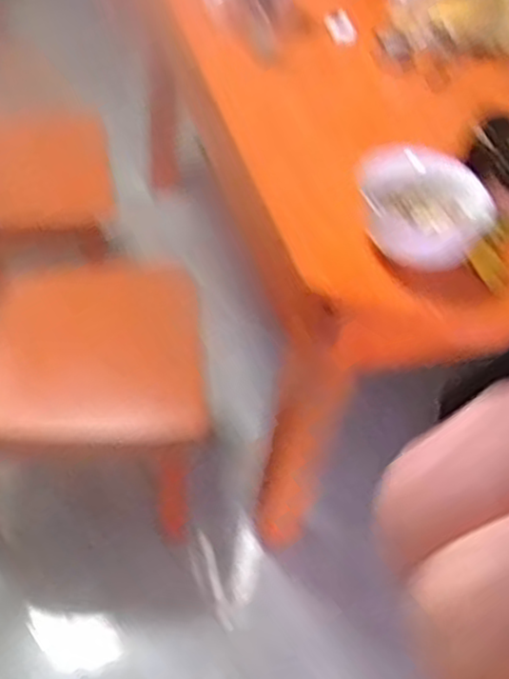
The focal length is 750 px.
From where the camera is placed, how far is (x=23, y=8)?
209.1 centimetres

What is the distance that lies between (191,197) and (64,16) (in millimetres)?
593

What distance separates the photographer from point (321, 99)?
51.61 inches

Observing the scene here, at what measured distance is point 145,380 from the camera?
4.120 ft

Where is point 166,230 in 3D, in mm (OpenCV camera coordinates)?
(-259, -318, 2193)

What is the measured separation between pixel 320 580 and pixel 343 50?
3.304 feet

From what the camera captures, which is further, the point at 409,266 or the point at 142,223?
the point at 142,223

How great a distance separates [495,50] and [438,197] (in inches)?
20.63

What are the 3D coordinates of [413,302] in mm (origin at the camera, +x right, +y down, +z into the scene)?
(214, -50, 1001)

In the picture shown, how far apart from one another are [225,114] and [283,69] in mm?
143

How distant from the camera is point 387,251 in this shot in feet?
3.360

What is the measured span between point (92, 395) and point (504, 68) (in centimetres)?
93.5

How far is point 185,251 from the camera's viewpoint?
2193 millimetres

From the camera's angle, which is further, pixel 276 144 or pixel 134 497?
pixel 134 497

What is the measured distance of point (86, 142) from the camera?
2.224 m

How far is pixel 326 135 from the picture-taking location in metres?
1.294

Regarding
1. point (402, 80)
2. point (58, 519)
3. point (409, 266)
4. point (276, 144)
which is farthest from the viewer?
point (58, 519)

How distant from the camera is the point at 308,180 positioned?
46.17 inches

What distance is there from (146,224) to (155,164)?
0.192 m

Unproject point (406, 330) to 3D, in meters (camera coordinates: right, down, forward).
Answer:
(0.213, -0.012, 1.041)

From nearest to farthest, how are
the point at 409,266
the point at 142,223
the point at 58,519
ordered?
1. the point at 409,266
2. the point at 58,519
3. the point at 142,223

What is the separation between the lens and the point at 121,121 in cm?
209.4

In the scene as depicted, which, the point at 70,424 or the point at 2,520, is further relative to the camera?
the point at 2,520
